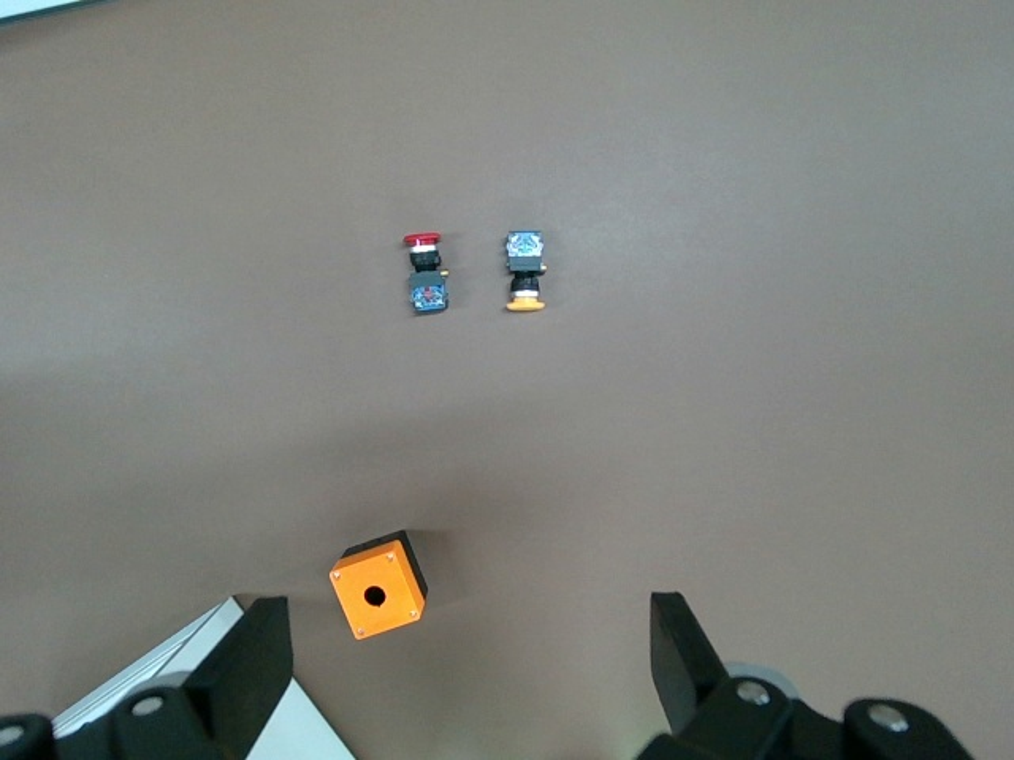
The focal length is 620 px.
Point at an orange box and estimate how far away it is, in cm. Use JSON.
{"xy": [381, 585], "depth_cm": 61.5}
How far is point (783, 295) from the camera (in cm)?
63.9
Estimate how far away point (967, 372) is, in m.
0.646
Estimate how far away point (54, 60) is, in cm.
61.8
